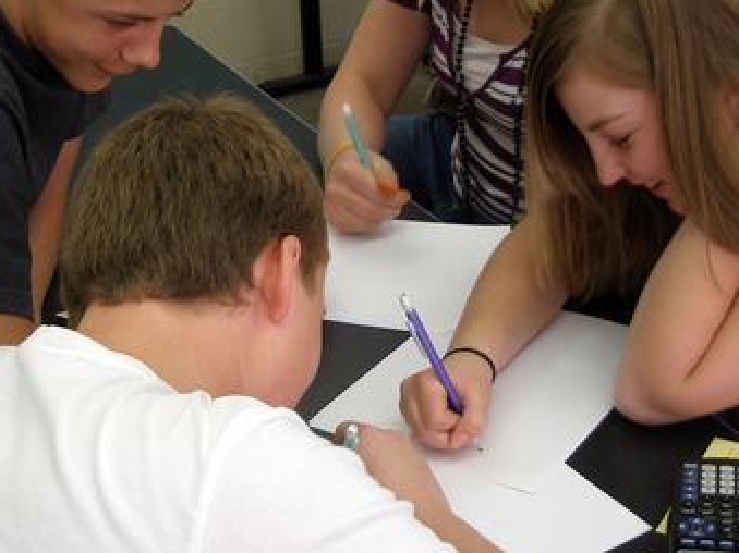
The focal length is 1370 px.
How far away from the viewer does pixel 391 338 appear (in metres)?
1.57

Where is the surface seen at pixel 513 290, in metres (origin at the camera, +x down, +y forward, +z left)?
(0.02, 1.54, -0.16)

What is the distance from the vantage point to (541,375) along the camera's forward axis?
1.49 meters

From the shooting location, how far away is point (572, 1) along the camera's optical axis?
4.61ft

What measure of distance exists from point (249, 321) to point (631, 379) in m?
0.50

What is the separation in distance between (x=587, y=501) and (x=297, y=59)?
131 inches

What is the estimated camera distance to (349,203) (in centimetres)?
178

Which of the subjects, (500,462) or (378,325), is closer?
(500,462)

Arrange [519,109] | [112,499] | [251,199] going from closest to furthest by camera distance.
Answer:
[112,499] < [251,199] < [519,109]

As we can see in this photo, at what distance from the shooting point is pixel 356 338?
157 cm

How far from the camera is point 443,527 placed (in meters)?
1.08

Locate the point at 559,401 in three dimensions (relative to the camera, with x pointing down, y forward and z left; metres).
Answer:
(0.13, 1.44, -0.20)

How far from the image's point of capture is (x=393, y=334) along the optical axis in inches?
62.1

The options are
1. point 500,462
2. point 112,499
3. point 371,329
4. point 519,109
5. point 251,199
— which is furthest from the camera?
point 519,109

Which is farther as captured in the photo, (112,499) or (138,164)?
(138,164)

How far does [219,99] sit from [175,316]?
23 centimetres

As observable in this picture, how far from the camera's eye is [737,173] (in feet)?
4.42

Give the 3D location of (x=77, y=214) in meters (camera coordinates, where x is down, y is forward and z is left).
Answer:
(-0.05, 1.07, 0.23)

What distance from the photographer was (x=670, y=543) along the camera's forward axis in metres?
1.19

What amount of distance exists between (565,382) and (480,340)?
102 mm

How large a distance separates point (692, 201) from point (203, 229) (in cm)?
58

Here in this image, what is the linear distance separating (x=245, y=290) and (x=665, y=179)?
57 centimetres

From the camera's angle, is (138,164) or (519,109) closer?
(138,164)
